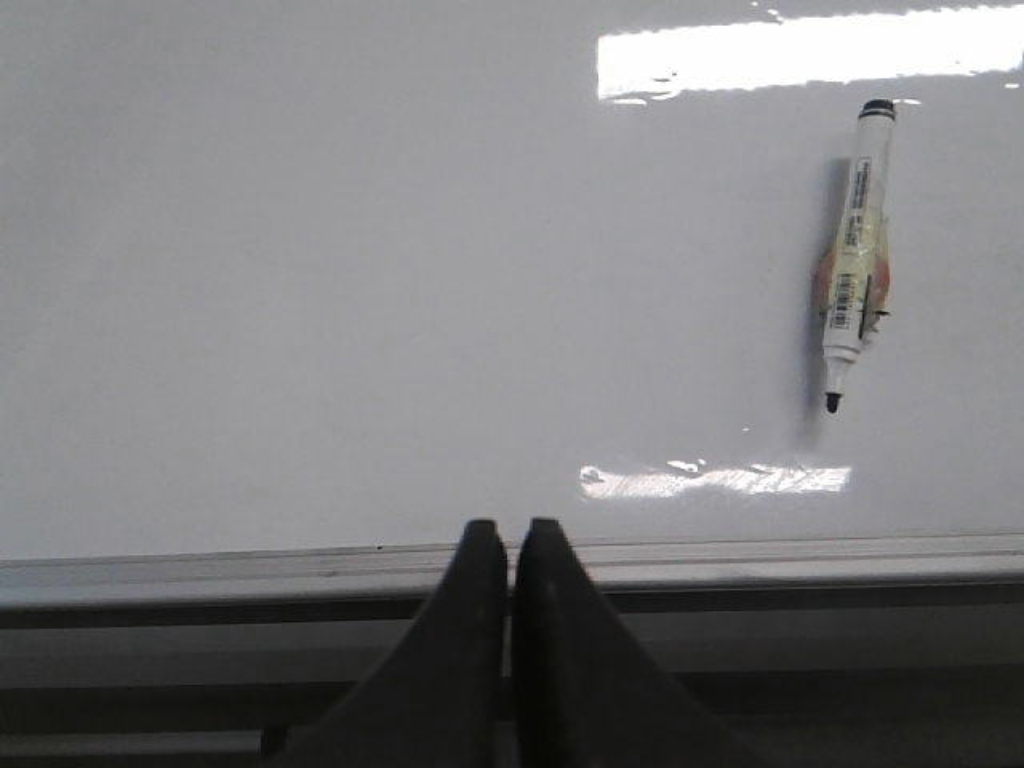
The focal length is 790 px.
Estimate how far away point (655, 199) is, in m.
0.360
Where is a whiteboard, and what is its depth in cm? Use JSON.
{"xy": [368, 272], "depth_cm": 35.2}
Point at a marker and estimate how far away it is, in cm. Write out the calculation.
Location: (855, 268)
Endpoints: (850, 367), (859, 113)
Apparent size = √((859 - 850)² + (367 - 113)²) = 254 px
Actual size ≈ 11.3 cm
Depth = focal length × actual size / apparent size = 790 × 11.3 / 254 = 35.1 cm
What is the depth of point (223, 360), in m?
0.342
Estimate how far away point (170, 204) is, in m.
0.360
